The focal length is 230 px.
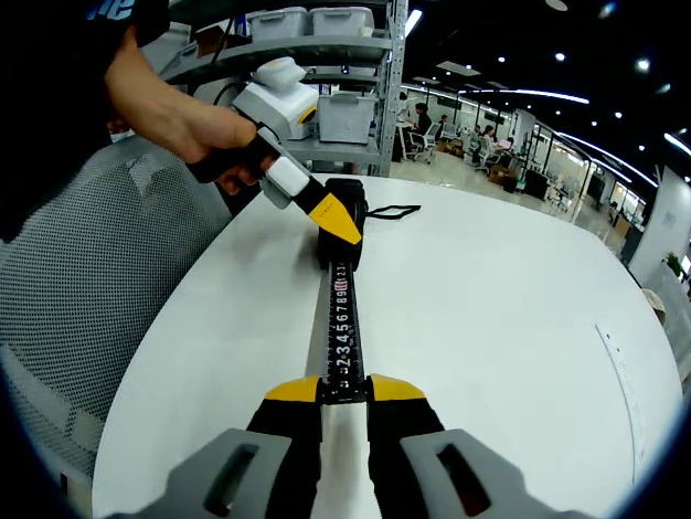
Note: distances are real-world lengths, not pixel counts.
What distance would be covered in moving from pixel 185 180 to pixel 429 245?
0.365 meters

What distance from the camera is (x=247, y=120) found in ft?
0.575

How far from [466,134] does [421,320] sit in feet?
20.456

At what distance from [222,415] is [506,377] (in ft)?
0.762

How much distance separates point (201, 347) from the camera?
162 millimetres

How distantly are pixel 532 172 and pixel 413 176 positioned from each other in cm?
278.9

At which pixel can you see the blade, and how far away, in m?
[341,314], 0.156 m

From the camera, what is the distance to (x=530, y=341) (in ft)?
0.590

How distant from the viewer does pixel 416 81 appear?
15.225 feet

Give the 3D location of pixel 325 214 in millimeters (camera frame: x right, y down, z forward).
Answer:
(-18, -40, 205)

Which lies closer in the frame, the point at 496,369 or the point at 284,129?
the point at 496,369

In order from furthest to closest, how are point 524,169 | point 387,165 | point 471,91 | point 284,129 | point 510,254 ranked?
1. point 471,91
2. point 524,169
3. point 387,165
4. point 510,254
5. point 284,129

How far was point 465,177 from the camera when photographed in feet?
11.996

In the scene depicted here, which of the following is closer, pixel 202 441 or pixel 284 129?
pixel 202 441

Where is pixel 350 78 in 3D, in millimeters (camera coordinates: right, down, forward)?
(40, -1651, 1665)

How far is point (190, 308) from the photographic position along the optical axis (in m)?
0.193

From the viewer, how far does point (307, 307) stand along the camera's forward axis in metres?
0.210

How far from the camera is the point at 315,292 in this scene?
227 mm
